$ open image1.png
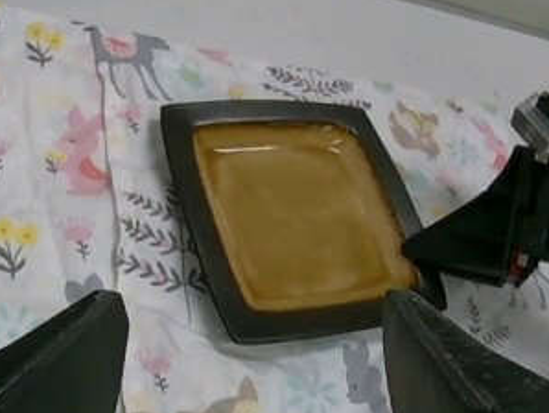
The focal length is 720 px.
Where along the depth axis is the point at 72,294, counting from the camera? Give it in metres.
around 0.439 m
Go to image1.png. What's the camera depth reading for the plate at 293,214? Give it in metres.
around 0.547 m
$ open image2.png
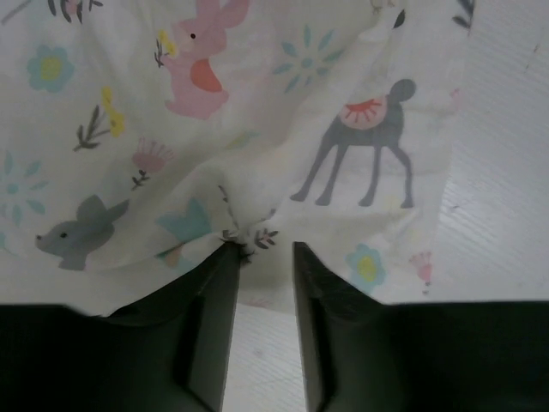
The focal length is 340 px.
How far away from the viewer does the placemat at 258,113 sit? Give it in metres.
around 0.174 m
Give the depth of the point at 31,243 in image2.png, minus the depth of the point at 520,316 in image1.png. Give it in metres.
-0.431 m
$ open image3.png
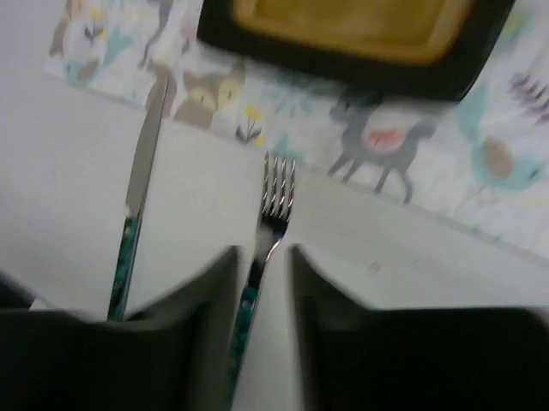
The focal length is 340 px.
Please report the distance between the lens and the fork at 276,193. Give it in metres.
around 0.251 m
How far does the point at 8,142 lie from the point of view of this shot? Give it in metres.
around 0.336 m
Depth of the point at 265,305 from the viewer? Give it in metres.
around 0.250 m
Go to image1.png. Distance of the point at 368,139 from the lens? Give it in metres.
around 0.609 m
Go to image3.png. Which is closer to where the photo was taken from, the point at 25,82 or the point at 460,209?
the point at 460,209
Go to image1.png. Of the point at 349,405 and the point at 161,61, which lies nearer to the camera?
the point at 349,405
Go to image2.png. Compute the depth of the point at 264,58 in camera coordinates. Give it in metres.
around 0.179 m
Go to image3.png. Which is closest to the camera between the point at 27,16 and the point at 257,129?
the point at 257,129
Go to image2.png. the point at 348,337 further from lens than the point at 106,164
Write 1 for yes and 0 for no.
0
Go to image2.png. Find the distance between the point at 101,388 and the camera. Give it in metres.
around 0.040 m
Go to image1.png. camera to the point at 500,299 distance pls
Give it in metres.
around 0.602 m
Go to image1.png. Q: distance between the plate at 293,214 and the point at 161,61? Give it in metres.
around 0.165 m
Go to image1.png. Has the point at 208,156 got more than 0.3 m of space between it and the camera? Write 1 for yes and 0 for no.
1
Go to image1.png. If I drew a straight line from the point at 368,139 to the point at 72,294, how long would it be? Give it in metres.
around 0.286 m
